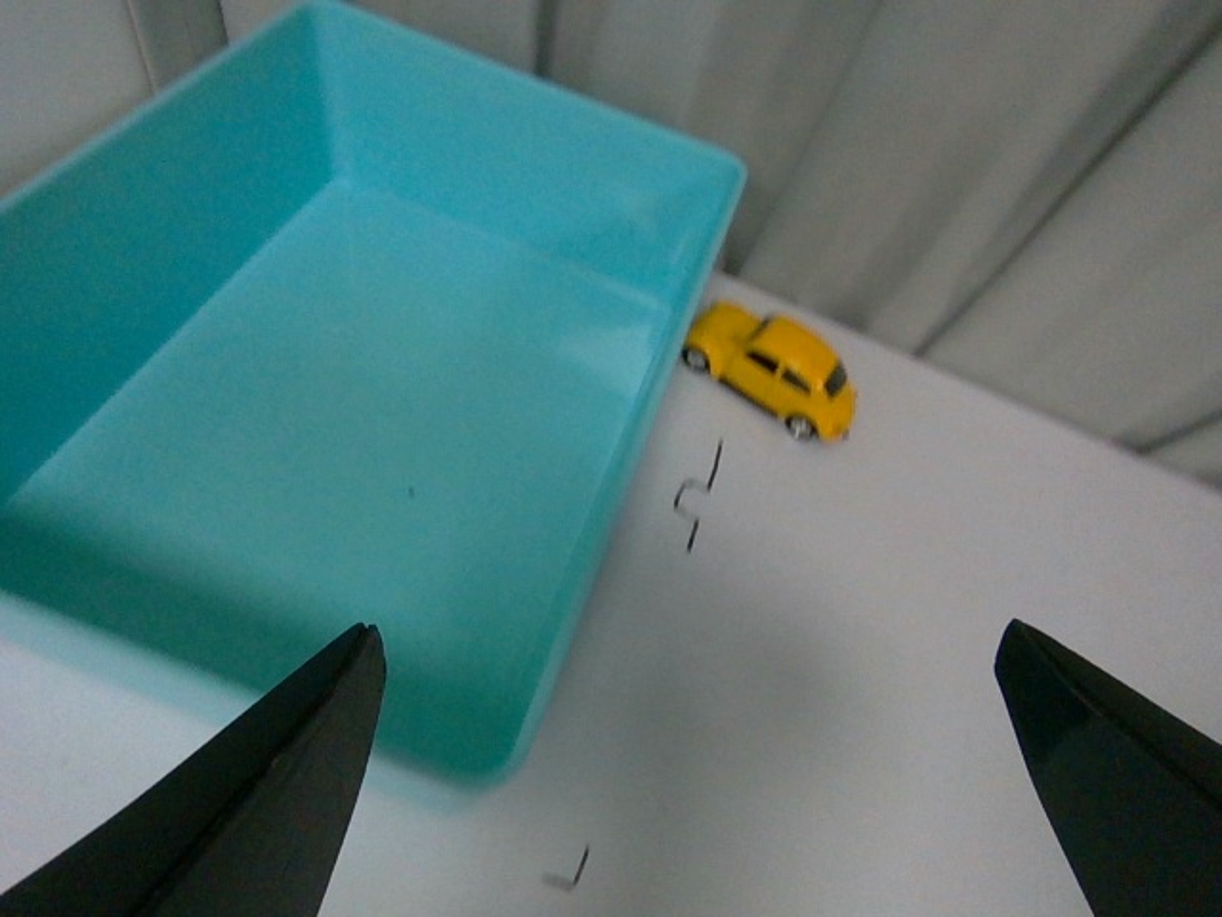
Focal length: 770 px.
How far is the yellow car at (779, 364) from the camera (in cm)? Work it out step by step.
Physical size: about 4.7 cm
Edge pixels: (756, 400), (804, 326)
Size in the image = sqrt((804 - 756)^2 + (400 - 326)^2) = 88 px
Distance = focal length * physical size / size in the image = 770 * 4.7 / 88 = 41.1 cm
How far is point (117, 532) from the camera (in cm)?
31.1
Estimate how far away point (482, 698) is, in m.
0.31
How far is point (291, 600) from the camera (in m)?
0.31
